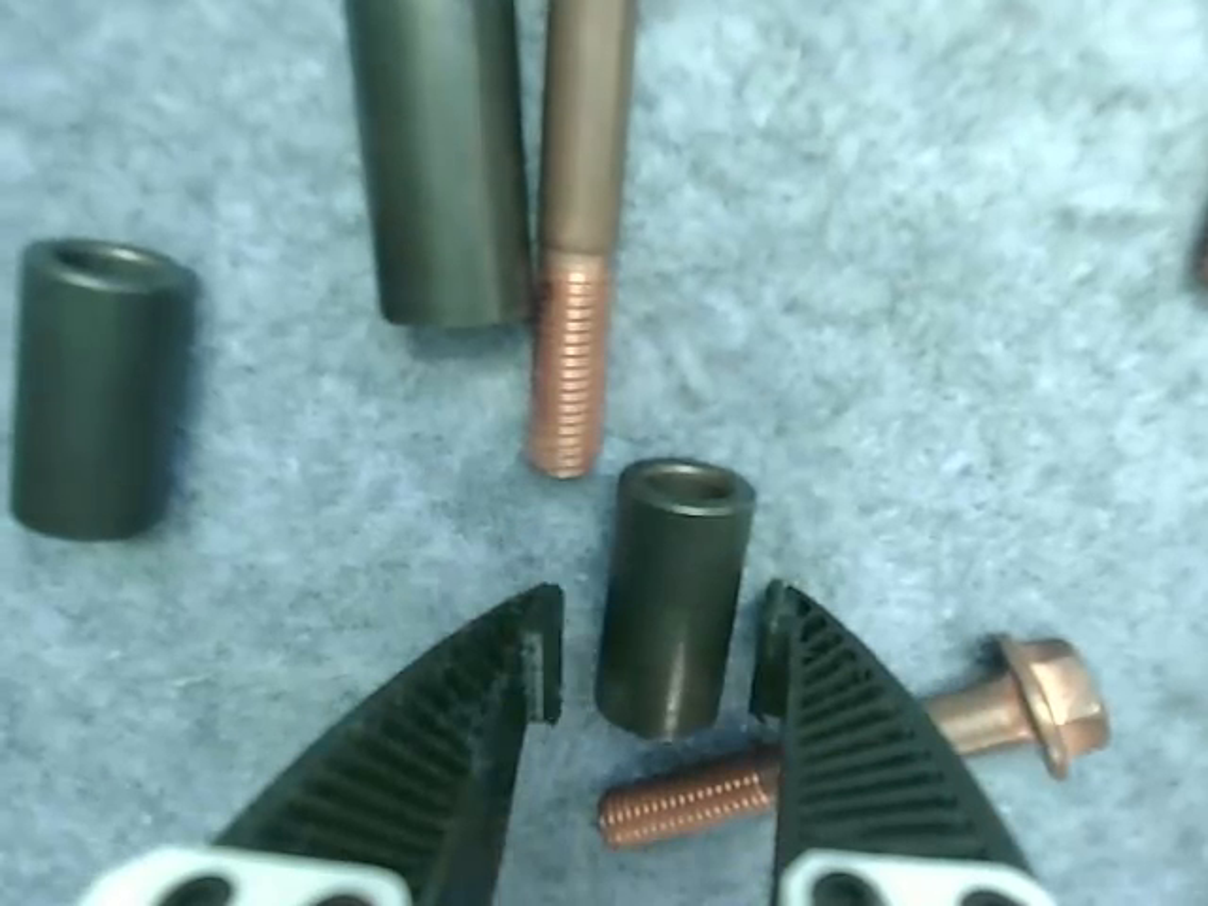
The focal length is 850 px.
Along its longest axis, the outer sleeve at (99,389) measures 3.6 cm.
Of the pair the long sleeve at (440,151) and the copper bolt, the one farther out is the copper bolt.
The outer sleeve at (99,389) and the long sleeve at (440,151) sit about 5.0 cm from each other.
